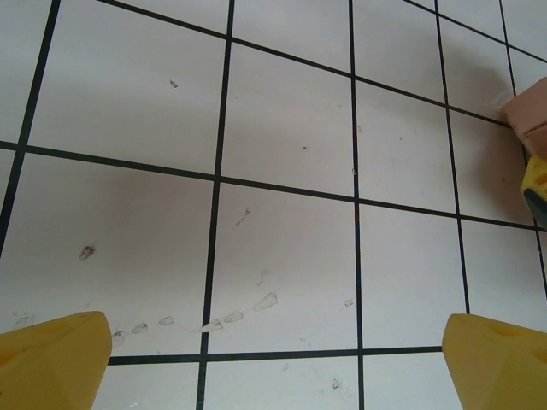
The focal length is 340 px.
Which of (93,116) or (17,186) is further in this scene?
(93,116)

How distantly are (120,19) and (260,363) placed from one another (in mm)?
218

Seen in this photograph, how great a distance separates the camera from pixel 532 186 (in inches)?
9.14

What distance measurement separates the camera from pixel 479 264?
0.888 feet

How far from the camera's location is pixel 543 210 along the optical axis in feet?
0.713

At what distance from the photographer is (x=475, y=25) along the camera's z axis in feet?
1.128

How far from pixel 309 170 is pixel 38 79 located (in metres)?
0.163

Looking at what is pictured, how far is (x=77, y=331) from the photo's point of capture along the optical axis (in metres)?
0.080

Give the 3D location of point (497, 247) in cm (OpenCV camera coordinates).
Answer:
(19.2, 3.4, 28.4)

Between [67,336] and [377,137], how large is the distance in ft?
0.777

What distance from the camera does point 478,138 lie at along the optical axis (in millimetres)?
305

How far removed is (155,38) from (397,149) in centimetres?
18.8

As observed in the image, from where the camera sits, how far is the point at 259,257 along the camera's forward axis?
7.95 inches

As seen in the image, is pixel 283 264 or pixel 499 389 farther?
pixel 283 264

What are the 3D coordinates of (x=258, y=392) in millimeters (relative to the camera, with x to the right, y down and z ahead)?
(-7, 102, 184)

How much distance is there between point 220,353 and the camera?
7.15 inches
